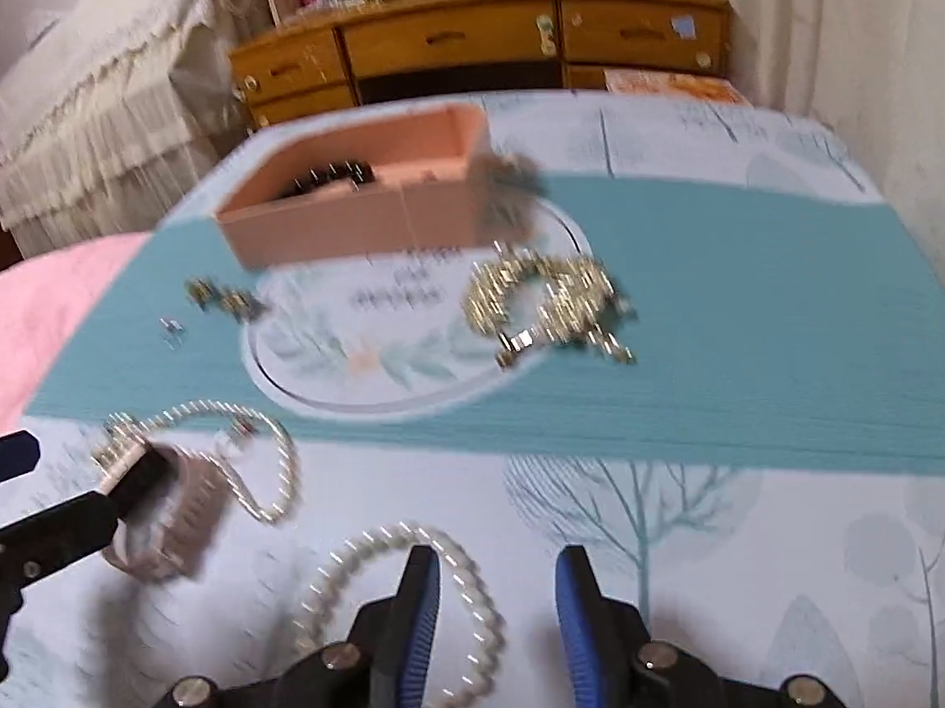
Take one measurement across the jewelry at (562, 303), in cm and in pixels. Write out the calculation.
True size ≈ 7.8 cm
Opposite edges: (464, 308), (623, 300)
Size in pixels = √((623 − 464)² + (308 − 300)²) = 159 px
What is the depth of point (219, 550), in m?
0.187
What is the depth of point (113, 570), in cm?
18.6
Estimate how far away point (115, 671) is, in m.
0.157
